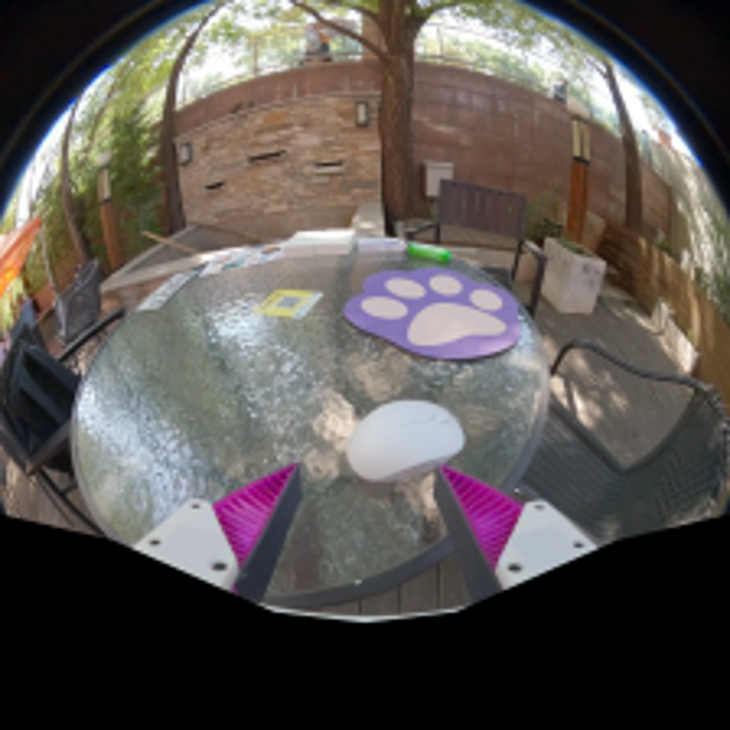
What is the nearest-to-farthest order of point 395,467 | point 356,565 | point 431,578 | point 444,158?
point 356,565
point 395,467
point 431,578
point 444,158

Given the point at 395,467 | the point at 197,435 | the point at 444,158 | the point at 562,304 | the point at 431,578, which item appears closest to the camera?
the point at 395,467

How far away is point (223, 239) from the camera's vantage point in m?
3.07

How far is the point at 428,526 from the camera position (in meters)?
0.18

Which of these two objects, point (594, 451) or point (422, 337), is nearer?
point (422, 337)

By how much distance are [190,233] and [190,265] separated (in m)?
1.99

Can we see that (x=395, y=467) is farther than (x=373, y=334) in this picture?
No

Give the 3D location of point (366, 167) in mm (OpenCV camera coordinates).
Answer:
(12, -2187, 2629)

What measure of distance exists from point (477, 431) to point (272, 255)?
0.60 m

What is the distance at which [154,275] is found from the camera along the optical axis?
1.56m

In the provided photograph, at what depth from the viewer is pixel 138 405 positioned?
0.885 feet

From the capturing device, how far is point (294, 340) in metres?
0.36

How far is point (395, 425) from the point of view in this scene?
0.21 meters

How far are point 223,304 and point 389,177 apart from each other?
296.0 centimetres

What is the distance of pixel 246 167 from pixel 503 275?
3123mm

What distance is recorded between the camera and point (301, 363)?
32.5 centimetres

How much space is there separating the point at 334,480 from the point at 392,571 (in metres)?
0.09

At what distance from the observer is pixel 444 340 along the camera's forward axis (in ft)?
1.14

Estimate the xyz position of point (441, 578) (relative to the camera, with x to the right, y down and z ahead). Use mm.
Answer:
(201, 566, 570)

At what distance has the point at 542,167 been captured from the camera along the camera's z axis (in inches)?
96.55

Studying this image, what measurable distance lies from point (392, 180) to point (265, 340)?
3031 millimetres

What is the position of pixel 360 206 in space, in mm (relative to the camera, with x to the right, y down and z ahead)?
(-54, -1567, 2541)

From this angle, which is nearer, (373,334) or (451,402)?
(451,402)
